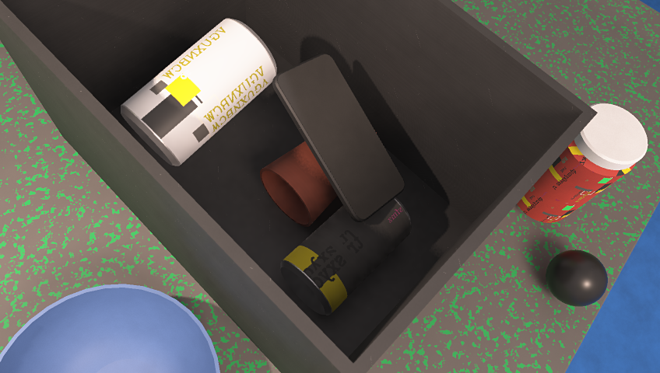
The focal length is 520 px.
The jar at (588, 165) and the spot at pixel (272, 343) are 32 cm apart.
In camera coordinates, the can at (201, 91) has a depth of 41 cm.
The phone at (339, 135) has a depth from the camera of 47 cm.
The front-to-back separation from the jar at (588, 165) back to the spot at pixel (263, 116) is 12 cm.
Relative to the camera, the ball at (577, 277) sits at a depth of 50 cm.
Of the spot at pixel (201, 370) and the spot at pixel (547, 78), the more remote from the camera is the spot at pixel (201, 370).
